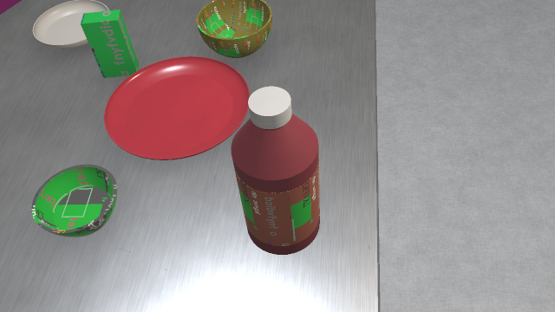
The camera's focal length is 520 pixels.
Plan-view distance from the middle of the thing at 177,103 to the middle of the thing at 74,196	153 mm
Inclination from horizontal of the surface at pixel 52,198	64 deg
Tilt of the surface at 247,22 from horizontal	53 deg
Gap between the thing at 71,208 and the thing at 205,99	35 mm
